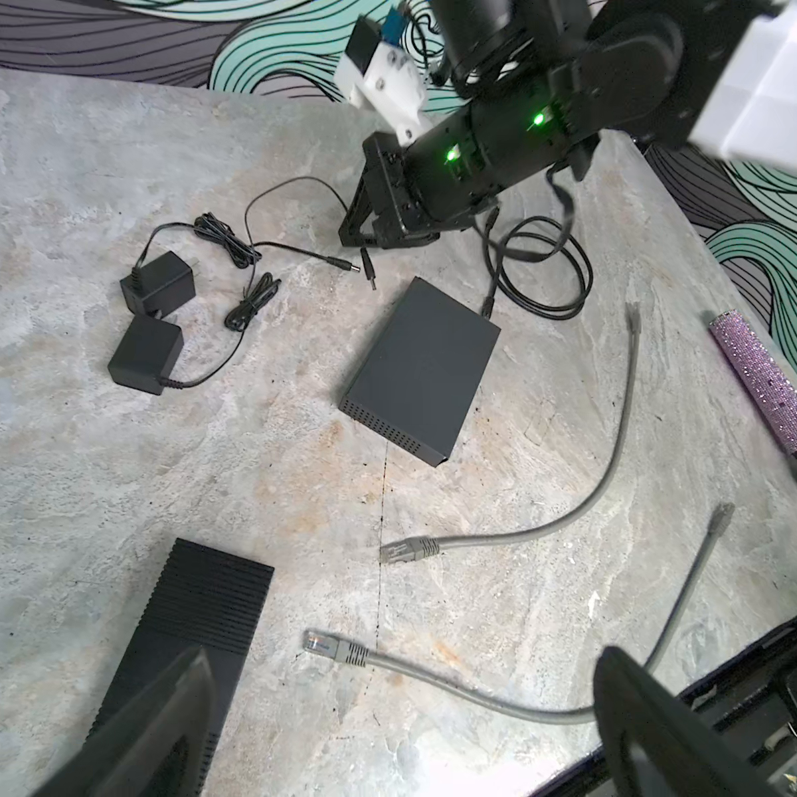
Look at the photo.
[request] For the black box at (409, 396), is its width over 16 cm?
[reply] no
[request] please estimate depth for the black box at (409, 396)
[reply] about 39.3 cm
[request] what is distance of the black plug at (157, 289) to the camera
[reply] about 35.5 cm
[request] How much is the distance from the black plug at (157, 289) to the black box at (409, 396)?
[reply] about 21.9 cm
